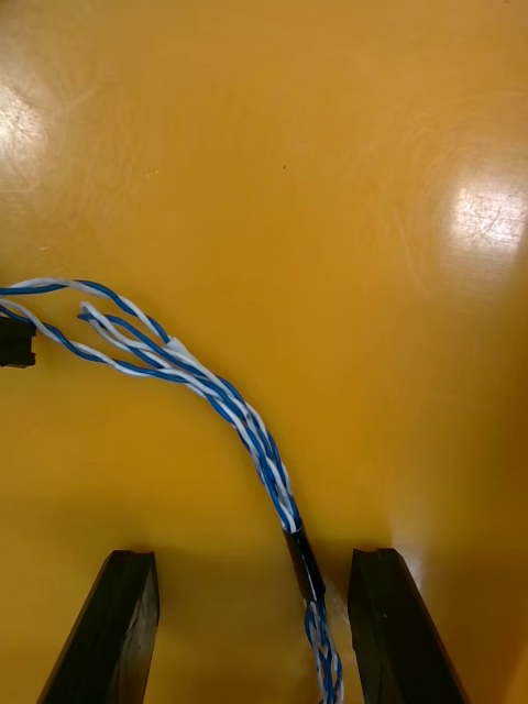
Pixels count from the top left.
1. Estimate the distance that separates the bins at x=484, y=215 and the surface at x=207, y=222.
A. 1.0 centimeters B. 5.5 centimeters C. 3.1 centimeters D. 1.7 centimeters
B
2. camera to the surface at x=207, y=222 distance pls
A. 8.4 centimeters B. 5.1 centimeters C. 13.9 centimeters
A
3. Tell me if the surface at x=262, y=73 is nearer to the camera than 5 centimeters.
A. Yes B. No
B
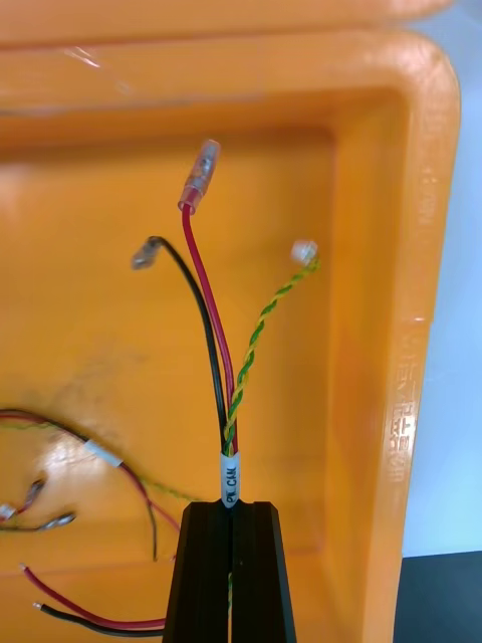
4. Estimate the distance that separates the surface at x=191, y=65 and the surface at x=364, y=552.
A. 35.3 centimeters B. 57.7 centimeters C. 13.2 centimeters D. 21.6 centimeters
D
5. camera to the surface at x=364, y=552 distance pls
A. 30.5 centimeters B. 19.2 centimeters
B
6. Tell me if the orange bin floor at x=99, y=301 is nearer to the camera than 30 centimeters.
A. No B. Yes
B
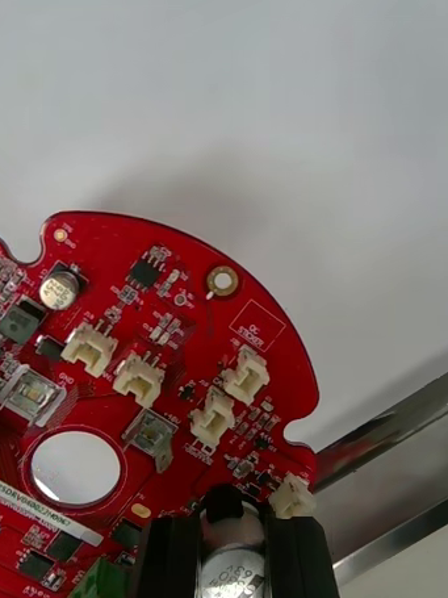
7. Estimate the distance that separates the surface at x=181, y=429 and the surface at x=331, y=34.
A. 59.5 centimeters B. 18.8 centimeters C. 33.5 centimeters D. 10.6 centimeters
D
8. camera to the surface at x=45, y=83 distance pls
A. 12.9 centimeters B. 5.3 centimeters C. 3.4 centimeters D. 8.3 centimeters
A
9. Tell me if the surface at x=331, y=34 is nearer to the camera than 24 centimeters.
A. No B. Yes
B
